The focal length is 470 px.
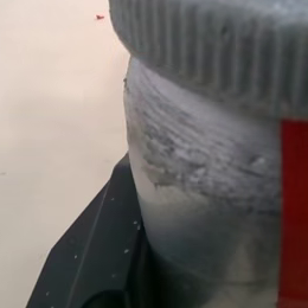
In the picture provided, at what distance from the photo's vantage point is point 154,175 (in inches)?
2.30

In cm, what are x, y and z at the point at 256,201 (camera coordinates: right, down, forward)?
(1.2, 0.5, 5.3)

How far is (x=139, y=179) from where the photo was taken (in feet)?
0.202

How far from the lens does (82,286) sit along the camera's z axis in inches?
2.41

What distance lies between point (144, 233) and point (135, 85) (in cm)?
2.1

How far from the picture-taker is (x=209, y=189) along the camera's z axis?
5.4 cm

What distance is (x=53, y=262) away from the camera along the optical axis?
0.065 meters

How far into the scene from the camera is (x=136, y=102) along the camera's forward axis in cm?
5.8

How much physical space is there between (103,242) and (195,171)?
0.019 m

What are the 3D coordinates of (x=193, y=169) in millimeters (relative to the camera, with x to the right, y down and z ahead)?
(5, 2, 55)

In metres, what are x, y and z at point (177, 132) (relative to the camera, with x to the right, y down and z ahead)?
(0.003, -0.003, 0.055)

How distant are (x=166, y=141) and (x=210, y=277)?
0.018 meters

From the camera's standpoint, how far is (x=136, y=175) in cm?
6.2

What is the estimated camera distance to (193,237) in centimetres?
5.8

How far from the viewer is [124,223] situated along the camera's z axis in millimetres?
68

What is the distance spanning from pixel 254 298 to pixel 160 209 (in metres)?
0.016

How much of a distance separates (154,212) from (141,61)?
0.019 meters
